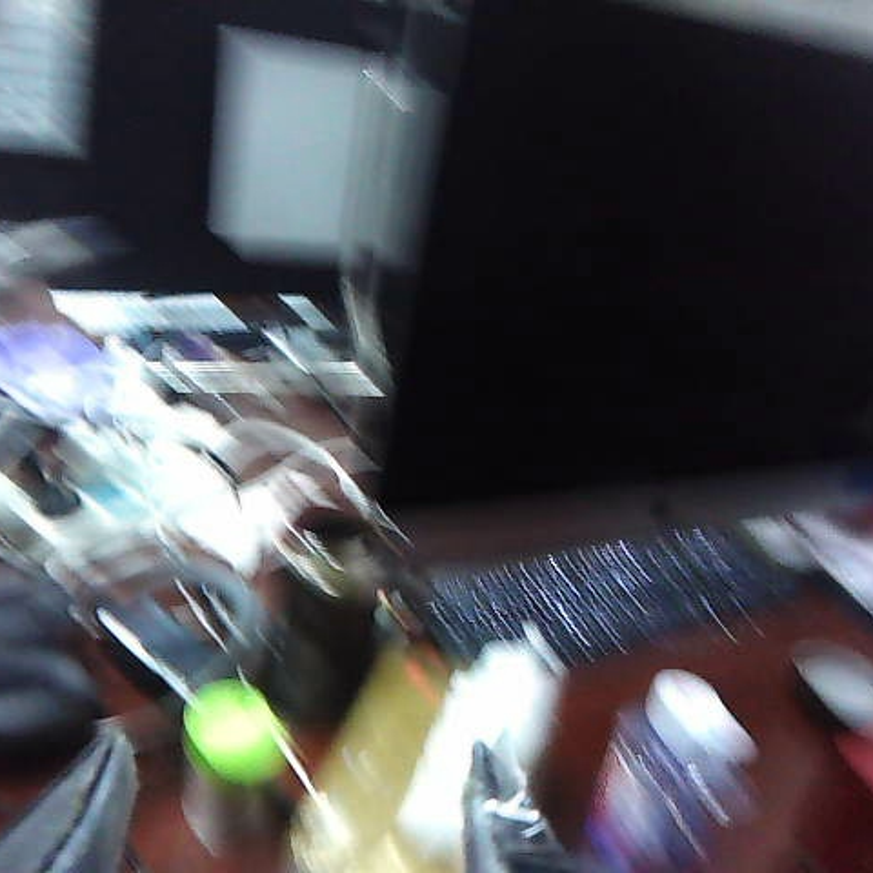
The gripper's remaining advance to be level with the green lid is 263 mm.
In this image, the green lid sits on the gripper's left.
